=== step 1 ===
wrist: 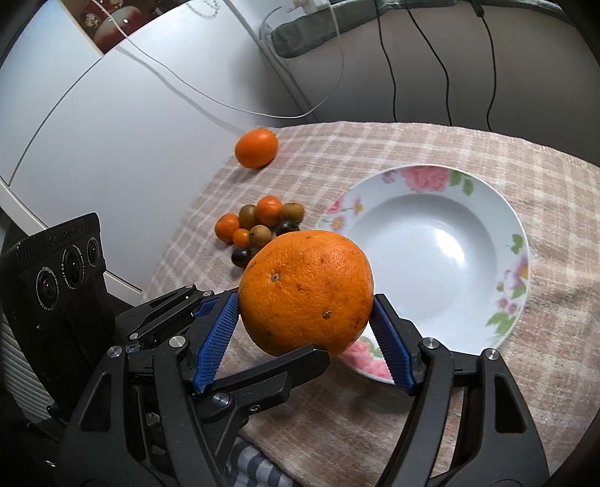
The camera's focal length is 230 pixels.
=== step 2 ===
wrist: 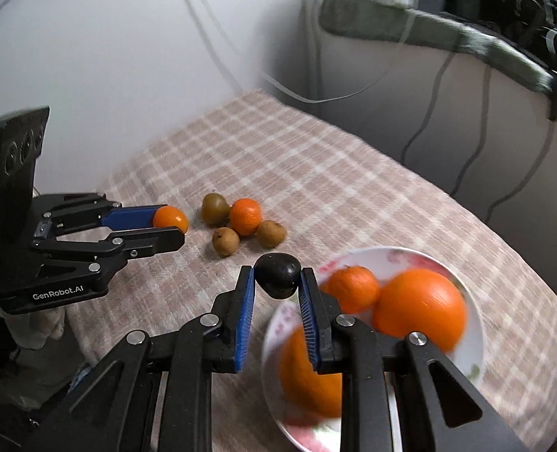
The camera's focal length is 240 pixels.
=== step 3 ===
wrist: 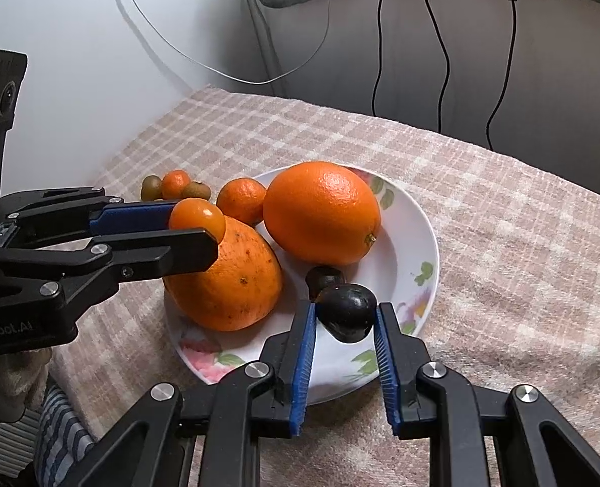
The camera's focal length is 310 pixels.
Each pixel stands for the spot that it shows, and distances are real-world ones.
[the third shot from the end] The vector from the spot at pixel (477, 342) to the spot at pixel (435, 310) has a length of 5 centimeters.
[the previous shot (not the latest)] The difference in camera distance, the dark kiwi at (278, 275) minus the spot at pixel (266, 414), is -3 centimeters.
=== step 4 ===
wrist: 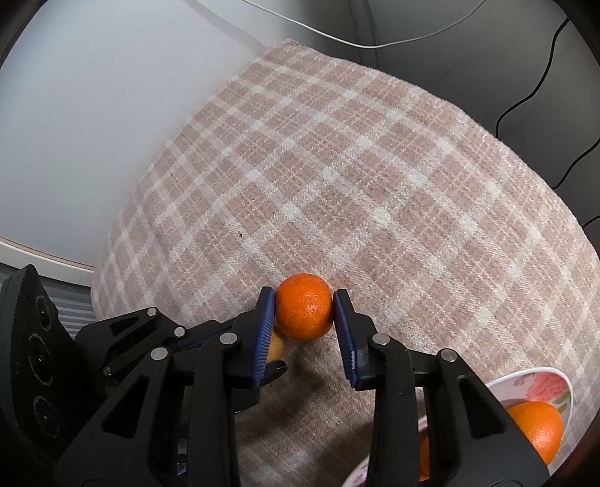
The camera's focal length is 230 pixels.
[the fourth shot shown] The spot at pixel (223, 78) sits 24 centimeters from the camera.
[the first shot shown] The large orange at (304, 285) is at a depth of 10 centimeters.
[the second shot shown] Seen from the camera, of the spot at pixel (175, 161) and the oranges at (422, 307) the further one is the spot at pixel (175, 161).
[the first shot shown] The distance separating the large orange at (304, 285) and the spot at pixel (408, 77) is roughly 42 centimeters.
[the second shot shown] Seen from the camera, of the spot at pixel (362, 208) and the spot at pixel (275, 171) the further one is the spot at pixel (275, 171).
